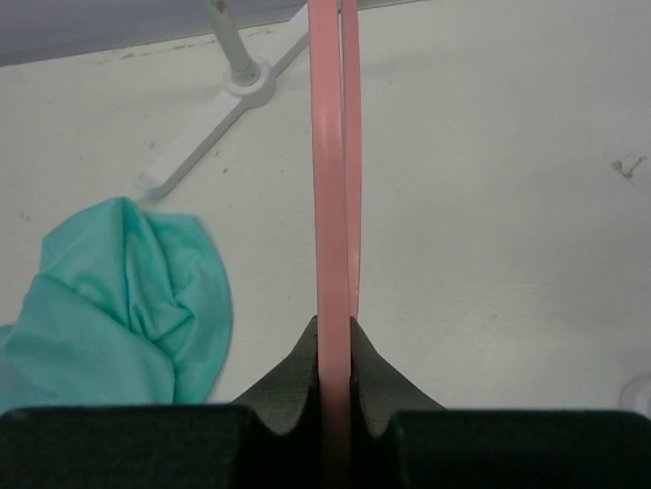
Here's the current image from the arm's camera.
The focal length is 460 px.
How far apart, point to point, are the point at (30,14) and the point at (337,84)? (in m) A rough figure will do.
0.74 m.
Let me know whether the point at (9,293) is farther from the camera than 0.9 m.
No.
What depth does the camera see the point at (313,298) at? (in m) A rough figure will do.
0.49 m.
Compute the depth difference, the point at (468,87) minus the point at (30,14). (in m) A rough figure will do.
-0.12 m.
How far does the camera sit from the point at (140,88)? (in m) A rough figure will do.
0.62 m.
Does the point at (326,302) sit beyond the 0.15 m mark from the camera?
No.
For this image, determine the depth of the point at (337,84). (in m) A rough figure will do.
0.10 m.
